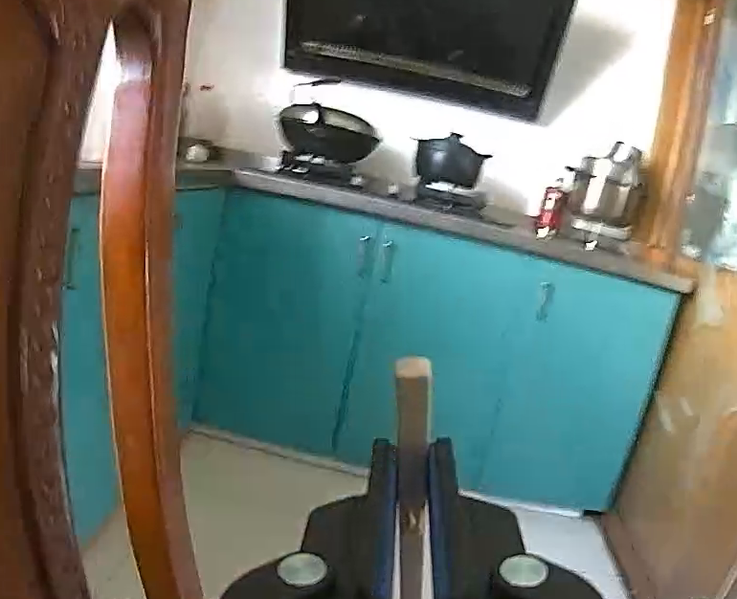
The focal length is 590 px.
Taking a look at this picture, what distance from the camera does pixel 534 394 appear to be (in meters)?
1.462

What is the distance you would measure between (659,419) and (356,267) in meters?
0.898

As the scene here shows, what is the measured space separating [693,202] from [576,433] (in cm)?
73.3

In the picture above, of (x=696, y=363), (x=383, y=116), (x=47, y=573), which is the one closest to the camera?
(x=47, y=573)

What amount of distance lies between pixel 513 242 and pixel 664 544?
84.9 centimetres

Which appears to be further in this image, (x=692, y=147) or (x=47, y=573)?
(x=692, y=147)

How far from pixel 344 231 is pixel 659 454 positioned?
3.286 ft

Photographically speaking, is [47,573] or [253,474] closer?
[47,573]

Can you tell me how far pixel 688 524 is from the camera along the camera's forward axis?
115.0 centimetres

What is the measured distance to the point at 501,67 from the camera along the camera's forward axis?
64.30 inches

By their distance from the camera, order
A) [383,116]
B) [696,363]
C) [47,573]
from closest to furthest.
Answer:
1. [47,573]
2. [696,363]
3. [383,116]

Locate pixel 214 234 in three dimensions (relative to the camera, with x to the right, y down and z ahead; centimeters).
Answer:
(-38.2, -16.1, 142.7)

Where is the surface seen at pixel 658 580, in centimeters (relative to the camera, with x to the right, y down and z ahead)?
(70.7, 69.3, 120.5)

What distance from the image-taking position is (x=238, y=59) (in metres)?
1.788

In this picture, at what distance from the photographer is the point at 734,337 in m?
1.145

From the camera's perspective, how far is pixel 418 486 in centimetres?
11.5

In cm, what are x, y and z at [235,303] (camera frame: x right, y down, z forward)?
(-34.3, 1.0, 150.2)

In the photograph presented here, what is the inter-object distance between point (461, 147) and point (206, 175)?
711mm

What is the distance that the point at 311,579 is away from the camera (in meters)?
0.082

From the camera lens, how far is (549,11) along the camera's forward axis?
4.843 feet

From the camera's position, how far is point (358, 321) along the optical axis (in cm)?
146.9

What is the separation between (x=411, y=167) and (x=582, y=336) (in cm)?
74.4
